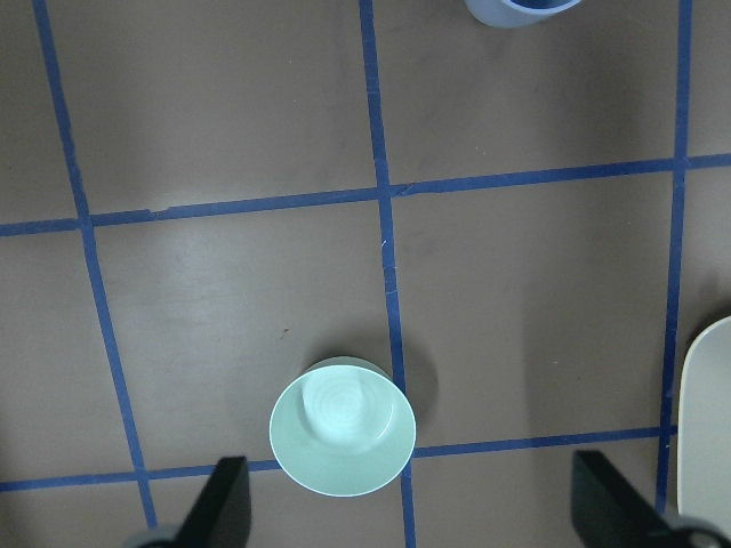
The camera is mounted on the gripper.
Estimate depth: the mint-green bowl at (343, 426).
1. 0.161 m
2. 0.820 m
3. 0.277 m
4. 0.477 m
4
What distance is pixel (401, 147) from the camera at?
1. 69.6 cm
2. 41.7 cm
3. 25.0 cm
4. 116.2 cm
2
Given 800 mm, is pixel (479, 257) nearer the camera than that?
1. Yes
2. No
1
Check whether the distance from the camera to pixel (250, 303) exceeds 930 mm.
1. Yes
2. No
2
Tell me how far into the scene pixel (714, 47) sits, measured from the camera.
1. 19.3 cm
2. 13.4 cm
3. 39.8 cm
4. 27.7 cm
3
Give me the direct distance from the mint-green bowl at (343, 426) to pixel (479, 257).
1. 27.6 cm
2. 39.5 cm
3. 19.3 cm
3
